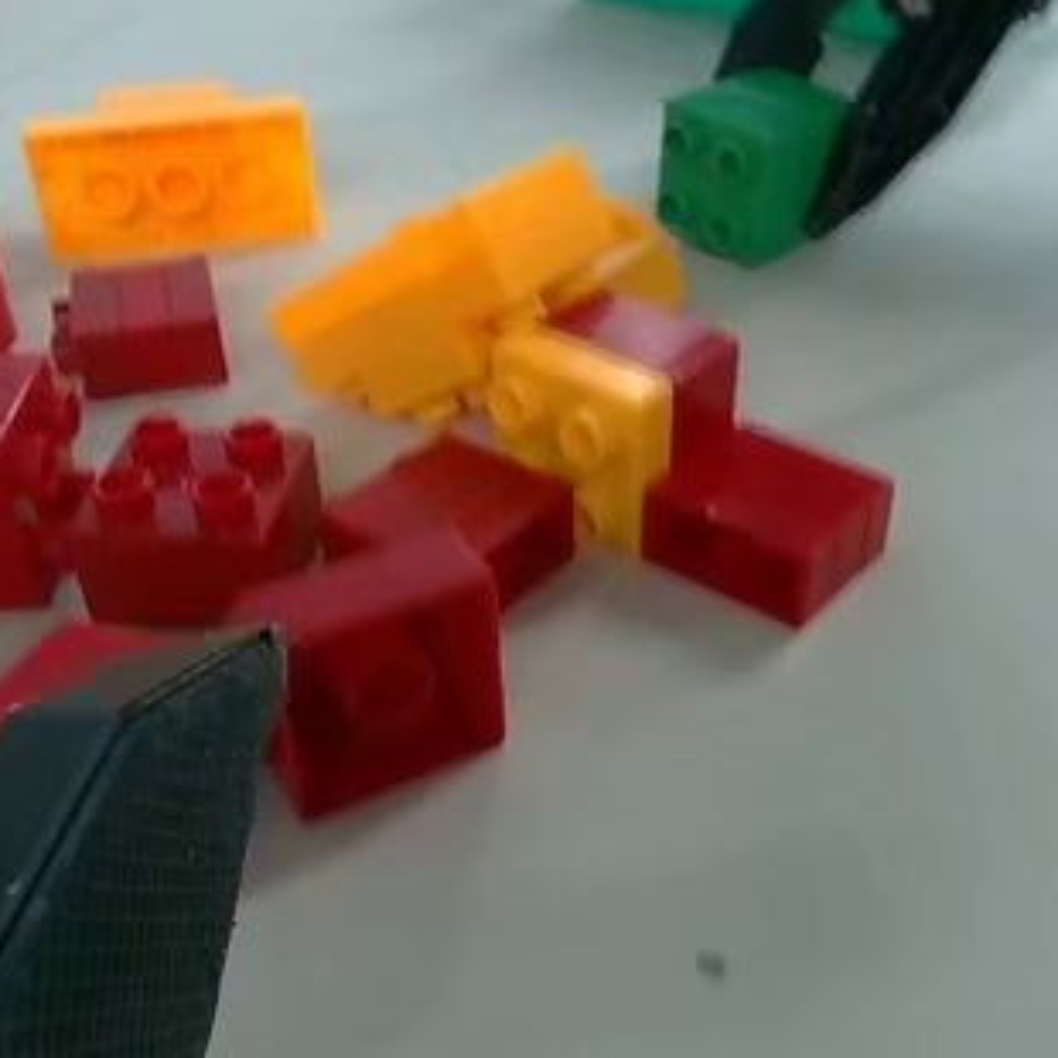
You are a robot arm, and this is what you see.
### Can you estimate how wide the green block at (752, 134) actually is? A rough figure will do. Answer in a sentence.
Edge to edge, the green block at (752, 134) spans 4 cm.

